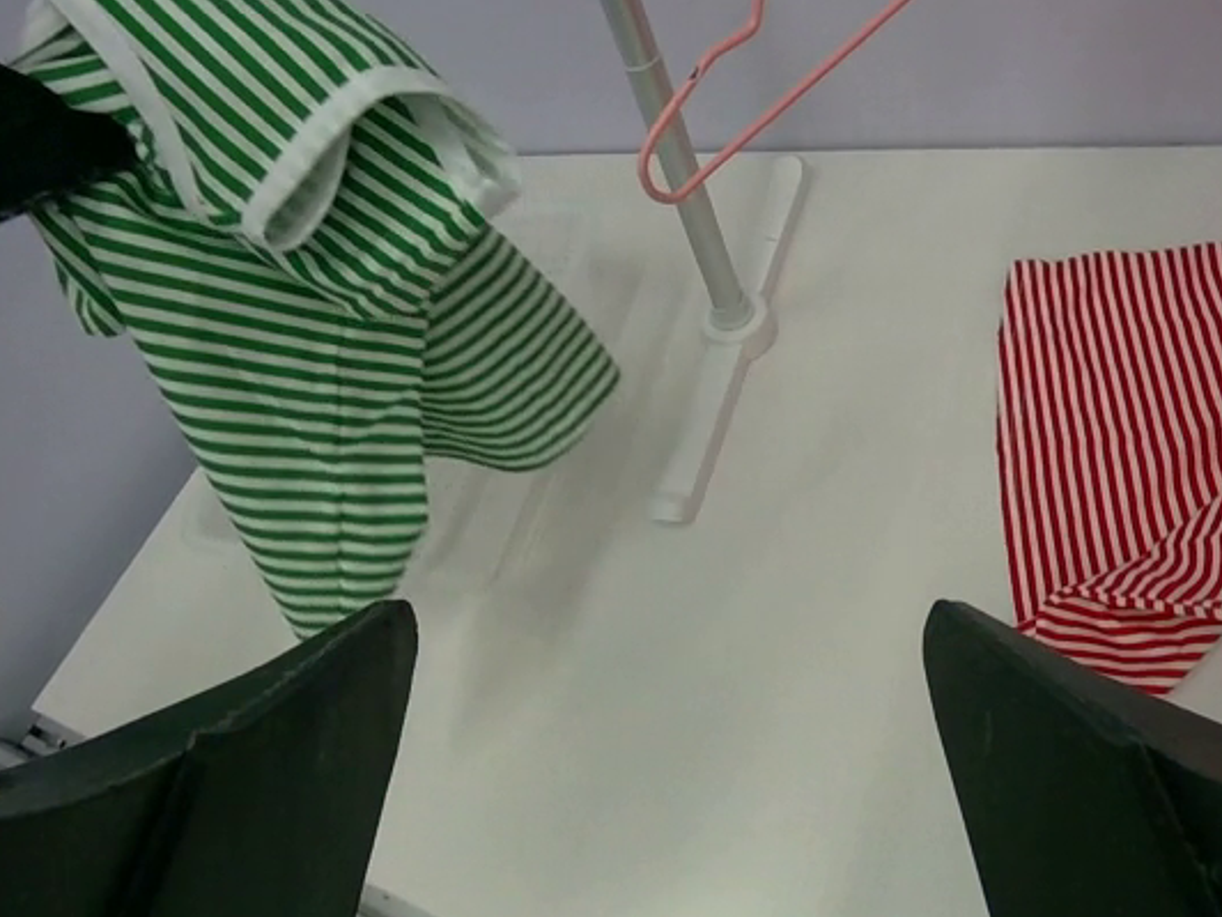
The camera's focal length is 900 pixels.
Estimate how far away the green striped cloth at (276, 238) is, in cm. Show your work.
Actual size: about 16.8 cm
Endpoints: (134, 337), (464, 108)
Size in pixels = sqrt((464 - 134)^2 + (337 - 108)^2) = 402 px
Distance from the camera = focal length * actual size / size in pixels = 900 * 16.8 / 402 = 37.6 cm
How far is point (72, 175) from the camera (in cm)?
33.5
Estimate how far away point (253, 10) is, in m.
0.33
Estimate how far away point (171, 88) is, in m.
0.32
